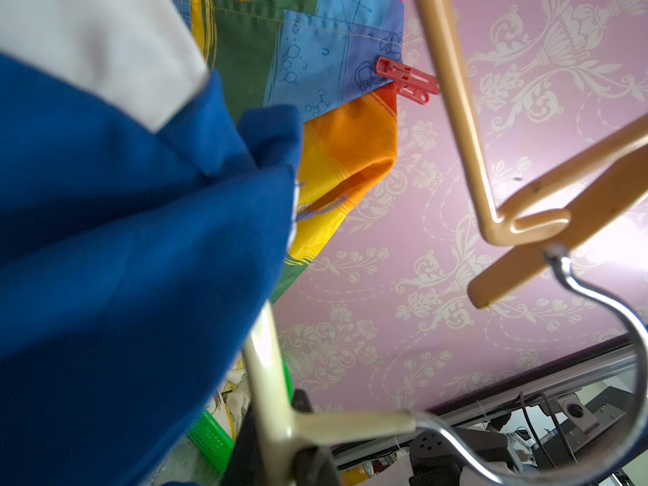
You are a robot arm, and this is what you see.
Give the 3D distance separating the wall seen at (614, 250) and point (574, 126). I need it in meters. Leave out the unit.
0.231

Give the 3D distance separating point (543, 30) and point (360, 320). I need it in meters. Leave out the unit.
0.569

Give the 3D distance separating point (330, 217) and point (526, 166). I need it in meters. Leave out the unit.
0.487

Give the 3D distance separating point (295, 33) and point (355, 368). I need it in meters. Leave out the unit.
0.689

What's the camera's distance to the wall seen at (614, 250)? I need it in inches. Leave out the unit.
25.8

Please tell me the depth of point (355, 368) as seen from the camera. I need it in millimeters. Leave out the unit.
774

